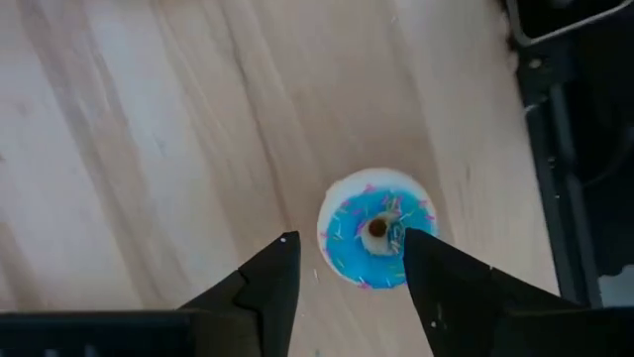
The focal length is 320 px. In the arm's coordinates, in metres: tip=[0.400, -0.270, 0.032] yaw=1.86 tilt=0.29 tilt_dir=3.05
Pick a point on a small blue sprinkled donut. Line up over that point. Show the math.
Small blue sprinkled donut: at (376, 241)
Spot straight below the gripper: (341, 227)
Error right in the picture ~ 0.015 m
Error up in the picture ~ -0.006 m
Picture right, in the arm's axes = (cos(yaw), sin(yaw)) = (cos(1.86), sin(1.86)) = (-0.285, 0.958)
Picture up, in the arm's axes = (-sin(yaw), cos(yaw)) = (-0.958, -0.285)
Move = error right * picture right + error up * picture up = 0.015 * (-0.285, 0.958) + (-0.006) * (-0.958, -0.285) = (0.001, 0.016) m
Target = tip + move = (0.400, -0.270) + (0.001, 0.016) = (0.401, -0.254) m
Length of the move = sqrt(0.001**2 + 0.016**2) = 0.016 m
Lined up before moving (within 0.02 m)? 0.016 < 0.02, so yes
